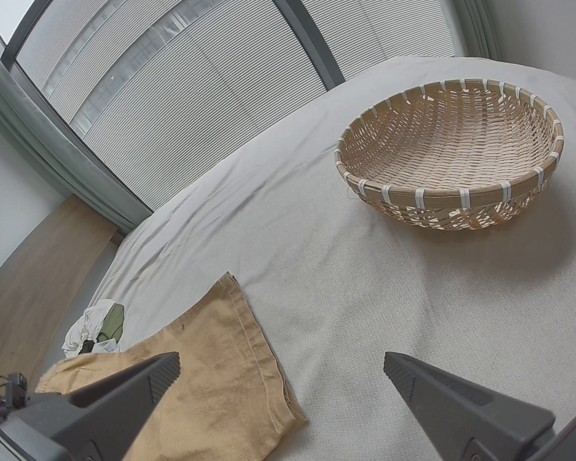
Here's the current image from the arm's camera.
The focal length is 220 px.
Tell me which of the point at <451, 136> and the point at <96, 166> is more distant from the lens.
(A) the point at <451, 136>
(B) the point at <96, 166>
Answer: B
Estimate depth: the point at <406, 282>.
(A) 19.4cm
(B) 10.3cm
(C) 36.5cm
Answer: A
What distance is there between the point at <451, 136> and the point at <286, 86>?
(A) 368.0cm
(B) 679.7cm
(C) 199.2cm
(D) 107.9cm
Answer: D
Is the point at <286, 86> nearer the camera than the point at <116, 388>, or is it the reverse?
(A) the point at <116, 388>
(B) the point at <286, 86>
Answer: A
